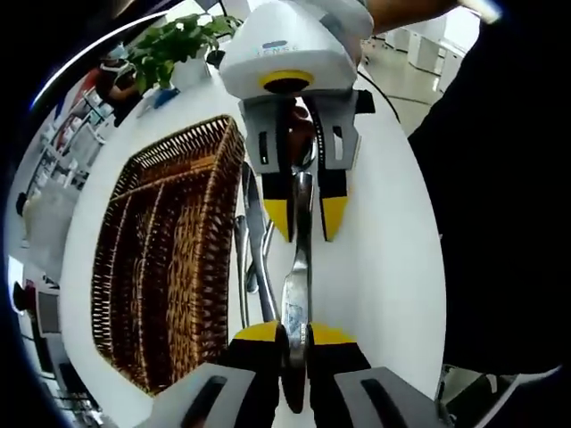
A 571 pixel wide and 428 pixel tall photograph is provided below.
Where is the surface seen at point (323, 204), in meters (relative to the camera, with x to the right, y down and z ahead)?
(0.023, -0.022, 0.157)

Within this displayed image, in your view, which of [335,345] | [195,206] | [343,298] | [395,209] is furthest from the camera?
[195,206]

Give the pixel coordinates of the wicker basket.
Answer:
(161, 259)

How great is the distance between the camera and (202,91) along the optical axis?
38.4 cm

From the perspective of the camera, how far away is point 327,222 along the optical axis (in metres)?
0.17

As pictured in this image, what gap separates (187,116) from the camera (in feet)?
1.09

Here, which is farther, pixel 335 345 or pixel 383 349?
pixel 383 349

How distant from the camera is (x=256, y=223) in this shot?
0.20 m

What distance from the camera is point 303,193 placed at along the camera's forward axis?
18.0 cm

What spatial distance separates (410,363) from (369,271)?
0.11 meters

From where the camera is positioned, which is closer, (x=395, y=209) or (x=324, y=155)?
(x=324, y=155)

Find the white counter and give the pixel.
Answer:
(384, 259)

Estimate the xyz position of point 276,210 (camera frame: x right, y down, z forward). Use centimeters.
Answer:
(-1.7, -1.7, 16.2)

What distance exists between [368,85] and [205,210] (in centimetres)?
38.7

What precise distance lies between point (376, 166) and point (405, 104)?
72.07 inches

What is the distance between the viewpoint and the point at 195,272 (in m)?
0.13

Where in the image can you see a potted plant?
(174, 45)

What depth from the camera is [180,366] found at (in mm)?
143

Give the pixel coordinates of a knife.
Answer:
(259,259)

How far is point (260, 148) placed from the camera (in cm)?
13.5

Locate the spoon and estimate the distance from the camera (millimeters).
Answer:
(299, 267), 131 millimeters

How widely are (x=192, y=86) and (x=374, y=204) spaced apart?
0.68m
